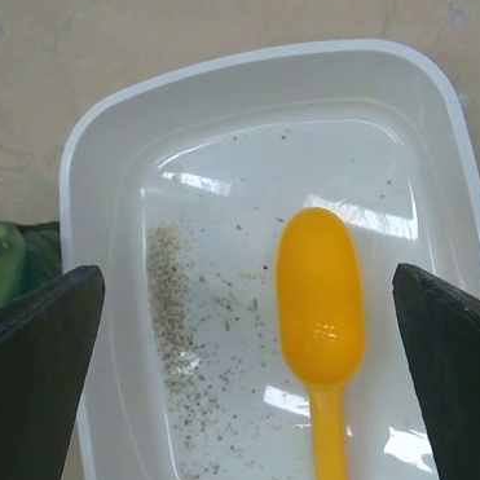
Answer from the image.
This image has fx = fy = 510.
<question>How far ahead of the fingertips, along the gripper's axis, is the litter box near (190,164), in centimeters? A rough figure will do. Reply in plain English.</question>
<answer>Looking down the gripper's axis, the fingertips are behind the litter box near (190,164) by 22 centimeters.</answer>
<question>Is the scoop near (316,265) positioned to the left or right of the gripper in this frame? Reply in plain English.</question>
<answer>In the photo, the scoop near (316,265) is found to the right of the gripper.</answer>
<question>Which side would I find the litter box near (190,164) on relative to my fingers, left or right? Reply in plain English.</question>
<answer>The side of the gripper that the litter box near (190,164) is on is the left.</answer>
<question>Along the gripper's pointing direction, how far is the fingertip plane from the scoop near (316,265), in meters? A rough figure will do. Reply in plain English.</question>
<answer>Looking down the gripper's axis, the fingertips are behind the scoop near (316,265) by 0.11 meters.</answer>
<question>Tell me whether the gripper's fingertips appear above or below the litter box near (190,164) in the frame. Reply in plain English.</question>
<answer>The gripper's fingertips appear below the litter box near (190,164) in the frame.</answer>
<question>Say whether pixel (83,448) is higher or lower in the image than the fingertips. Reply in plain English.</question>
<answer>In the image, pixel (83,448) appears lower than the fingertips.</answer>
